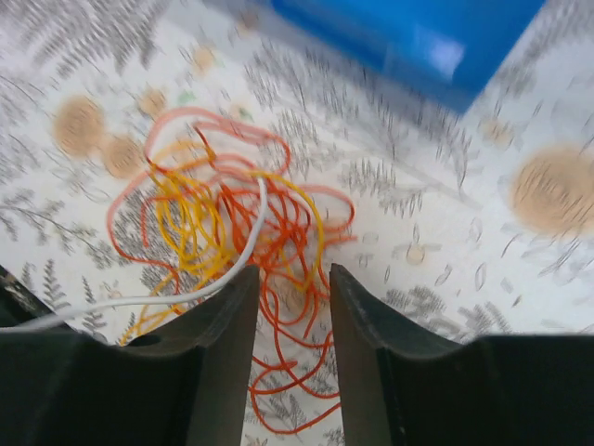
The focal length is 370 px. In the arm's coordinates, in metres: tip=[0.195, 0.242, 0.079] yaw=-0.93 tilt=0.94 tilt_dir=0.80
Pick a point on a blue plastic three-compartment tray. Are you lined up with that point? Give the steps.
Blue plastic three-compartment tray: at (440, 46)
Where the gripper would land, going straight down: (317, 266)
Gap right in the image ≈ 0.059 m
Gap up in the image ≈ 0.089 m
Image right, in the arm's axes = (cos(yaw), sin(yaw)) = (cos(-0.93), sin(-0.93)) = (0.598, -0.802)
Image up, in the arm's axes = (-sin(yaw), cos(yaw)) = (0.802, 0.598)
Move = gap right × image right + gap up × image up = 0.059 × (0.598, -0.802) + 0.089 × (0.802, 0.598) = (0.107, 0.006) m
Target = tip + move = (0.195, 0.242) + (0.107, 0.006) = (0.302, 0.248) m
Length of the move = √(0.107² + 0.006²) = 0.107 m
Lined up (within 0.02 m)? 0.107 ≥ 0.02, so no
